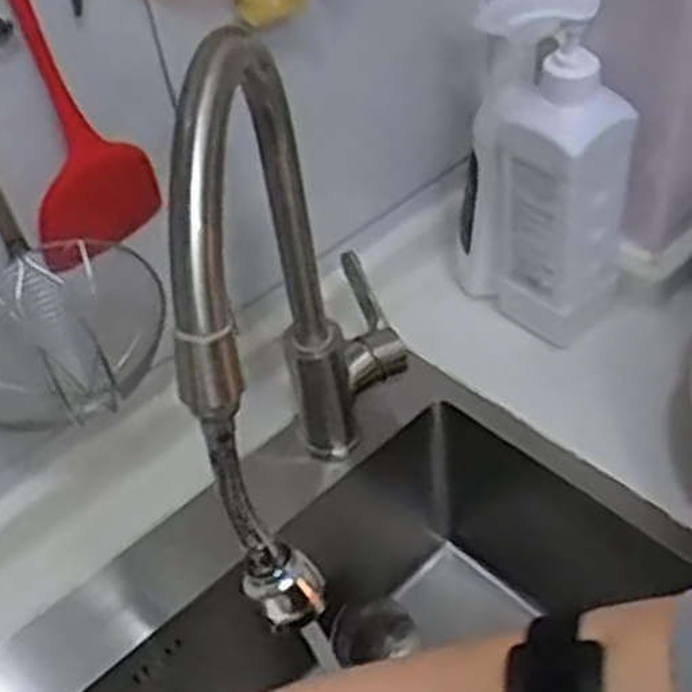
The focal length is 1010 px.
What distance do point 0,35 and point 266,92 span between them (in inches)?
5.73

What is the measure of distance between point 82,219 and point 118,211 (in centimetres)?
2.3

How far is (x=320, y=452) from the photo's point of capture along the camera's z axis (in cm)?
81.2

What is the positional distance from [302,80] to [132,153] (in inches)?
6.91

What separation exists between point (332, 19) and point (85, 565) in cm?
44.5

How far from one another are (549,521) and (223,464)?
52.8cm

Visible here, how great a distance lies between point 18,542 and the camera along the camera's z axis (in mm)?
755

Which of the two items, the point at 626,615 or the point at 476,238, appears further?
the point at 476,238

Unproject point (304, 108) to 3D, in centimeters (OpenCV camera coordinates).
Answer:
(-3.0, -17.9, 78.3)

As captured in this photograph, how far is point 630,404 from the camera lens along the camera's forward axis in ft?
2.787

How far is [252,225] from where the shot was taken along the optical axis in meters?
0.773

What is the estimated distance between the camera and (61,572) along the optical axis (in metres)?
0.768

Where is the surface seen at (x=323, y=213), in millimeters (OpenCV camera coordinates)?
(-18, -109, 851)

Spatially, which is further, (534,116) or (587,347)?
(587,347)

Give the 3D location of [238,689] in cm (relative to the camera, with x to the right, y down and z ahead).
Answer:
(-7.9, 25.4, 74.4)

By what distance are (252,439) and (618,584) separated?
369mm

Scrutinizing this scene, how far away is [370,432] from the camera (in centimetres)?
85.2

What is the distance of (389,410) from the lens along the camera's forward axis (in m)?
0.848

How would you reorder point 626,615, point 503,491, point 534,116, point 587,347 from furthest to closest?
point 503,491 → point 587,347 → point 534,116 → point 626,615

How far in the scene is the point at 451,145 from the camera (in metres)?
0.904

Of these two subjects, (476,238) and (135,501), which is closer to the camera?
(135,501)

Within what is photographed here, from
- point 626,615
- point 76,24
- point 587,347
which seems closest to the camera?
point 626,615

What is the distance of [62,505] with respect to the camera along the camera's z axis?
763mm
